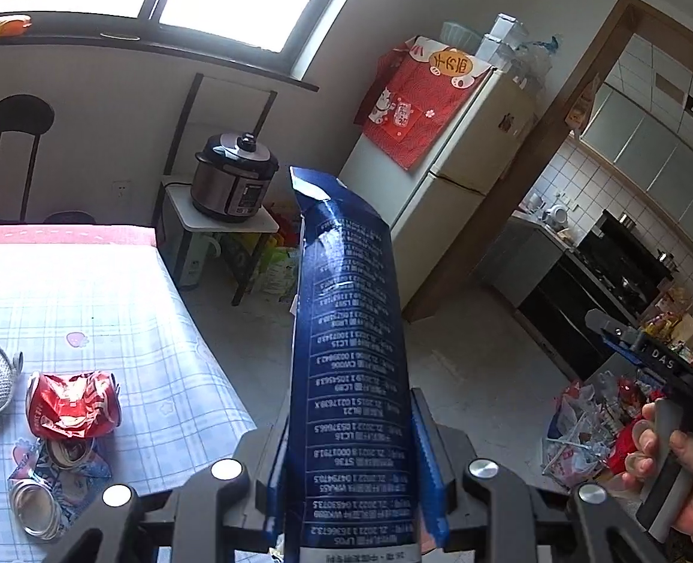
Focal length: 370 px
depth to point <258, 183> (cm):
120
point <486, 453> z distance from camera (cm):
160
point <400, 515> depth (from camera) (cm):
8
range offset point <295, 23> behind point <221, 372> (cm):
94
greater camera distance (point <360, 547>, point <317, 404>):
point <317, 404>
spatial distance point <317, 404> to point <486, 453> (cm):
185
distance point <360, 547> to point <221, 372> (cm):
38
